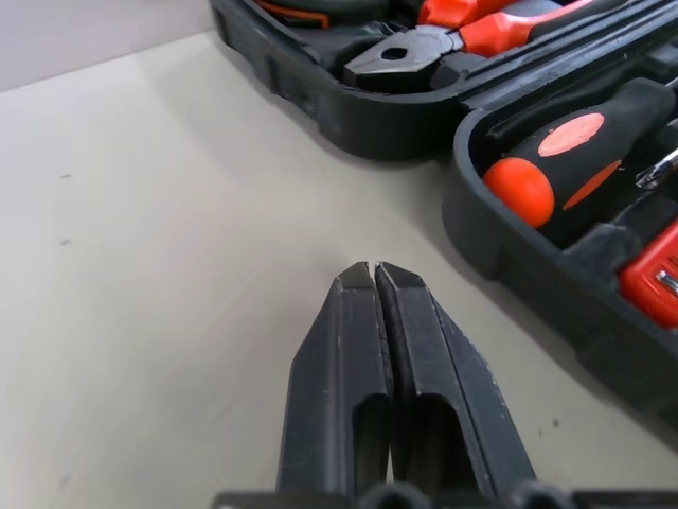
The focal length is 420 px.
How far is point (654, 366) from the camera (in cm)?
8.3
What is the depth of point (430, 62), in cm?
14.4
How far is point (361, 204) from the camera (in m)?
0.14
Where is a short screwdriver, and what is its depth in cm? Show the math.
Position in the image: (547, 175)
Opposite edges: (566, 115), (612, 174)
Size in the image = sqrt((612 - 566)^2 + (174 - 115)^2) = 75 px
Real size ≈ 2.1 cm
Distance = focal length * real size / size in the image = 420 * 2.1 / 75 = 11.8 cm
